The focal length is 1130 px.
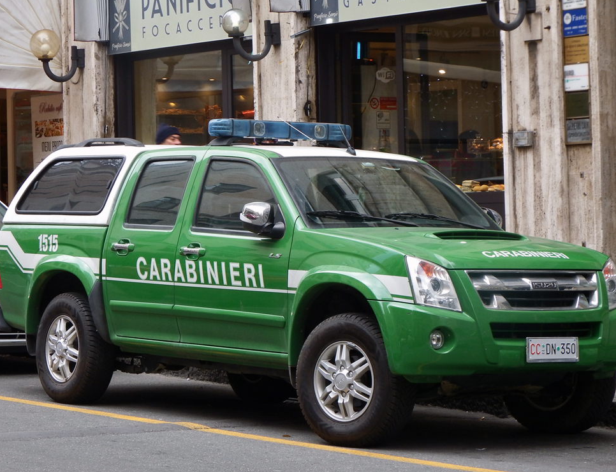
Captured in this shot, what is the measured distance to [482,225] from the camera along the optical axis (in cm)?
757

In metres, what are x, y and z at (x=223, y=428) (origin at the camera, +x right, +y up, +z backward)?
(-0.55, -1.24, -7.32)

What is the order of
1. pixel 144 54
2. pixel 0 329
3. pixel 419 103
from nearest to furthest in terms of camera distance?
pixel 0 329, pixel 419 103, pixel 144 54

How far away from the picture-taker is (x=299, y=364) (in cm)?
667

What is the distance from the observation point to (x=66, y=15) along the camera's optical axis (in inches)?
672

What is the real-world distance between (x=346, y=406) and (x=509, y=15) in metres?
6.08

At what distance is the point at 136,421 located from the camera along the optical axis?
7.52 metres

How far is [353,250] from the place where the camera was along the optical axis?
6527 mm

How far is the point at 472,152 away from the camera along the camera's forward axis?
12.5 m

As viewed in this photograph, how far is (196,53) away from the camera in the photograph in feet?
51.7

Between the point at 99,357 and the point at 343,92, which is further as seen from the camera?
the point at 343,92

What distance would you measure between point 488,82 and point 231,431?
6339 mm

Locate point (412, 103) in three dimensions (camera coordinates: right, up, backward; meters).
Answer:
(1.22, 1.54, -13.20)

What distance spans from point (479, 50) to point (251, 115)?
3819 mm

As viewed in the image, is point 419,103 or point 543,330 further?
point 419,103

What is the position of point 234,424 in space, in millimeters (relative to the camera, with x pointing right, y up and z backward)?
(-486, -1253, -7527)

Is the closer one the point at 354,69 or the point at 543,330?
the point at 543,330

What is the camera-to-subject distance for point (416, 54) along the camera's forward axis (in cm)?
1309

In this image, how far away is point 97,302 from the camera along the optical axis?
806cm

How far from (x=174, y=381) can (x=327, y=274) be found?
3.90 meters

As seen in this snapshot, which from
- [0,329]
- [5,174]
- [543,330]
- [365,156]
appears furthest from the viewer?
[5,174]

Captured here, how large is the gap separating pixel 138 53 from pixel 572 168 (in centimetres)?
782

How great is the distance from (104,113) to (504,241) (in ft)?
35.9
